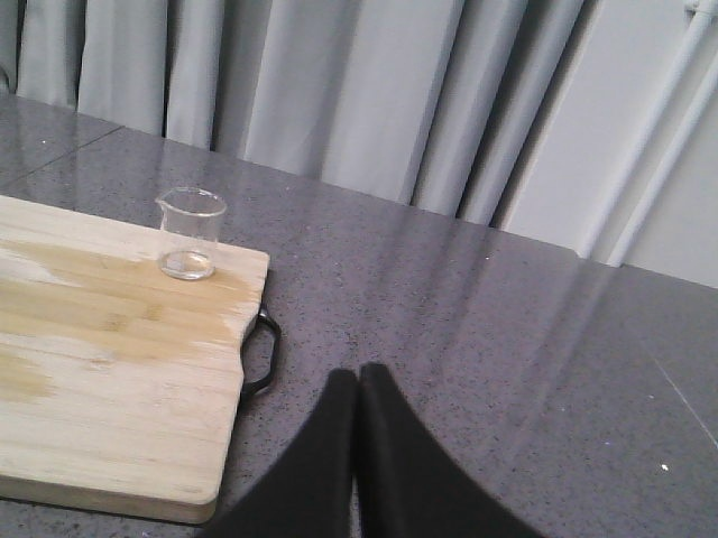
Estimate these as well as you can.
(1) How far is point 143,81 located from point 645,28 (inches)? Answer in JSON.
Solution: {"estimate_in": 25.7}
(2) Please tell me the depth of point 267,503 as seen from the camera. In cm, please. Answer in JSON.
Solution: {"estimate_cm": 6.8}
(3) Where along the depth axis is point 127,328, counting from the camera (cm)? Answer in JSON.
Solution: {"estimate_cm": 37.0}
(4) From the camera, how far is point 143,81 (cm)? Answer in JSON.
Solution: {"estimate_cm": 74.8}
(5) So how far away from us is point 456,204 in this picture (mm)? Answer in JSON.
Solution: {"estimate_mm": 818}
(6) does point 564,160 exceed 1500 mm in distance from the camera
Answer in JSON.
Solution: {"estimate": false}
